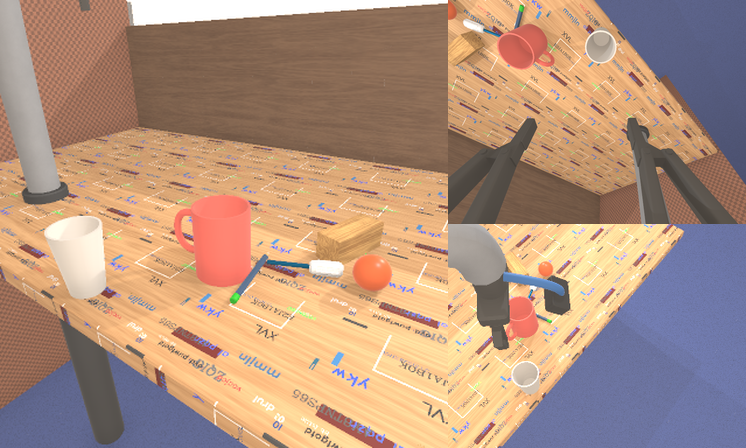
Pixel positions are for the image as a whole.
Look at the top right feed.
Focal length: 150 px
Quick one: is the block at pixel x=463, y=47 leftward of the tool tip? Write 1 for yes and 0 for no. 1
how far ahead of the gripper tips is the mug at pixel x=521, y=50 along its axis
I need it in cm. 30.4cm.
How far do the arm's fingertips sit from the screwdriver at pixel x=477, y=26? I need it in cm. 41.8cm.
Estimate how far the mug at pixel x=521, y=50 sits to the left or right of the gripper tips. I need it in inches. 7.5in left.
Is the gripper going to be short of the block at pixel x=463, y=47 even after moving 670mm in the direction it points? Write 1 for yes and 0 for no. 0
